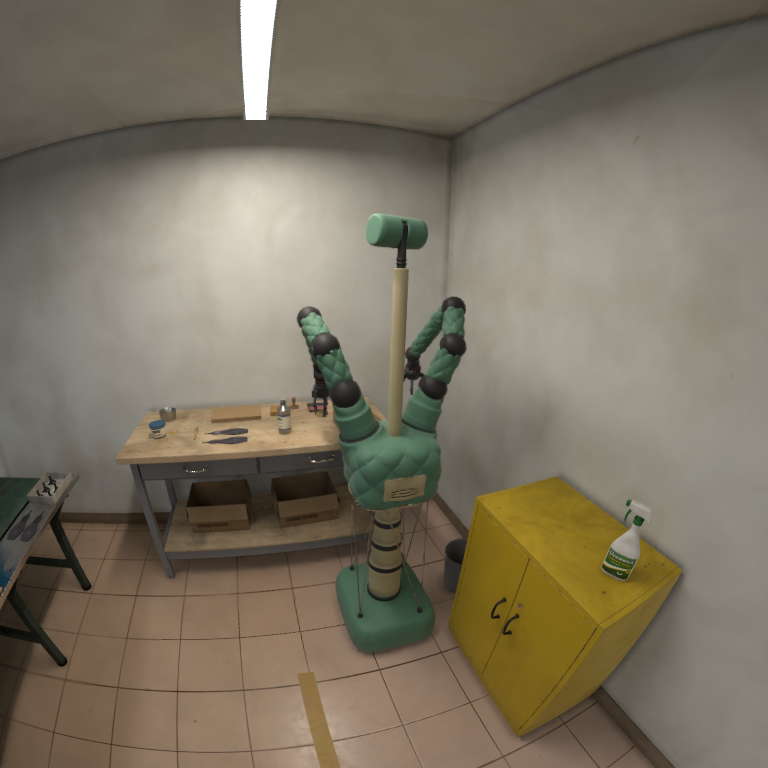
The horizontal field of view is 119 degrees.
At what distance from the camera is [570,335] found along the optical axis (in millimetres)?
1438

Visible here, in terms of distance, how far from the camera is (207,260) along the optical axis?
1.944 m

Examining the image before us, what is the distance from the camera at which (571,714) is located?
1.051 m

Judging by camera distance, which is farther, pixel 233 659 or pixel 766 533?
pixel 233 659

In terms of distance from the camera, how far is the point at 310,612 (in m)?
1.742

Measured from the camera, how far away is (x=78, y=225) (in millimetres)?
1579

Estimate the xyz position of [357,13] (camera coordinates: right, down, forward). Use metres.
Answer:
(-0.095, -1.334, 0.849)

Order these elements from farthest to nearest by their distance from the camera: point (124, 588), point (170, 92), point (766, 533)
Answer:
point (124, 588)
point (170, 92)
point (766, 533)

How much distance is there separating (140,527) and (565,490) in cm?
277.9

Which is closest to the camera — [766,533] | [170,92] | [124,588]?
[766,533]

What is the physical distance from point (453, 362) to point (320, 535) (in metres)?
1.349

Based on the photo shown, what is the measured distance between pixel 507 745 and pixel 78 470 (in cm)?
305.3

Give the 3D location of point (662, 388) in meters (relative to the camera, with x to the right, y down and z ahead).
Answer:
(0.951, 0.015, 1.013)

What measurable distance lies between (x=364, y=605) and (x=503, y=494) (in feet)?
2.947

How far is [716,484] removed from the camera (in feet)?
2.606

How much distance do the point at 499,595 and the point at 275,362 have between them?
1809mm

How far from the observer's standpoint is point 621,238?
3.630ft

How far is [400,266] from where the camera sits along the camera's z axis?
48.29 inches

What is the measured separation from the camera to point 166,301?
6.328 ft

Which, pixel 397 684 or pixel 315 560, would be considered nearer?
pixel 397 684

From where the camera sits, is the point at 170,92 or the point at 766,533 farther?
the point at 170,92

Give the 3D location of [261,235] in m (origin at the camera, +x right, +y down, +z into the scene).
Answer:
(-0.732, -0.887, 2.004)

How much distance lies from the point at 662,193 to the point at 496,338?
3.940 feet
